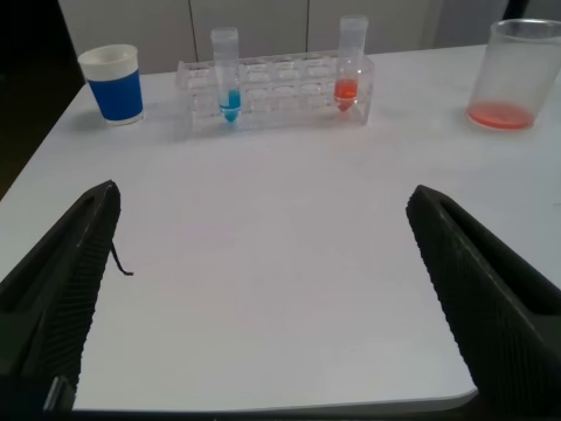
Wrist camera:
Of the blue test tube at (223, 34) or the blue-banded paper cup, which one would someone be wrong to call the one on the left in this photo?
the blue test tube
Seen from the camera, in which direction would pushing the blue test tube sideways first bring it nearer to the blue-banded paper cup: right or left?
left
